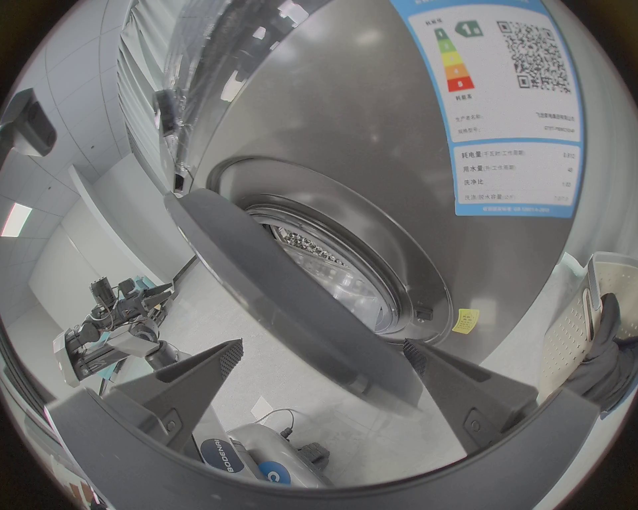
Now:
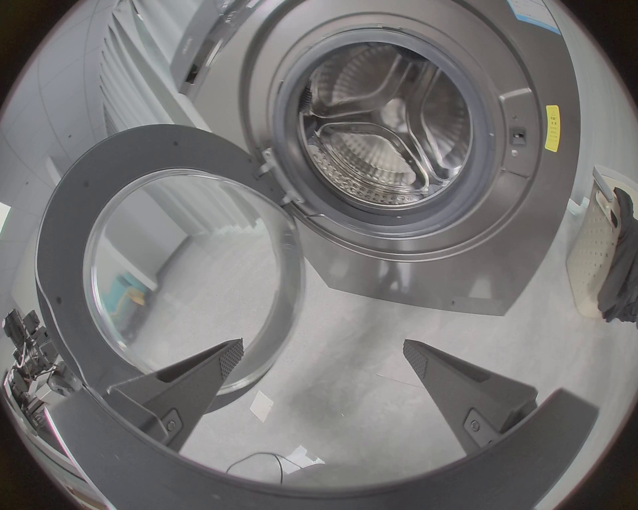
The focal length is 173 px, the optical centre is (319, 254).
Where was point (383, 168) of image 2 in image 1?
hidden
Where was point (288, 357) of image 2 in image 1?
[276, 379]
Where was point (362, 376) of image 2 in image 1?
[325, 405]
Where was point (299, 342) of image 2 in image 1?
[285, 368]
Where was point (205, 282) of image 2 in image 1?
[217, 297]
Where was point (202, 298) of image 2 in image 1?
[213, 313]
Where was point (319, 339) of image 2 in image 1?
[300, 369]
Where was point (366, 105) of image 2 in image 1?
hidden
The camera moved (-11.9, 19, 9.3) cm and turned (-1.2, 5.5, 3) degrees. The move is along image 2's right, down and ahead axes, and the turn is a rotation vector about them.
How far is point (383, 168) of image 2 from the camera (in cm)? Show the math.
Same point in image 1: hidden, so can't triangulate
Depth by eye ≈ 47.9 cm
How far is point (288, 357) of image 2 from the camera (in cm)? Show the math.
Same point in image 1: (276, 379)
Lens distortion: too large to triangulate
Depth by eye ≈ 56.8 cm
